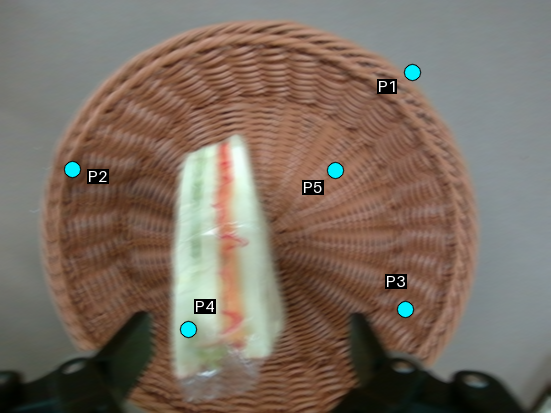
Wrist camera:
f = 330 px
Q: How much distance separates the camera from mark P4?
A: 0.161 metres.
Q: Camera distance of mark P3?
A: 0.247 metres.
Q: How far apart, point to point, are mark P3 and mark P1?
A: 0.181 metres.
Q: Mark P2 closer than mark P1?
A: Yes.
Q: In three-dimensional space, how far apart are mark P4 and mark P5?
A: 0.155 metres.
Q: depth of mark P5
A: 0.254 metres.
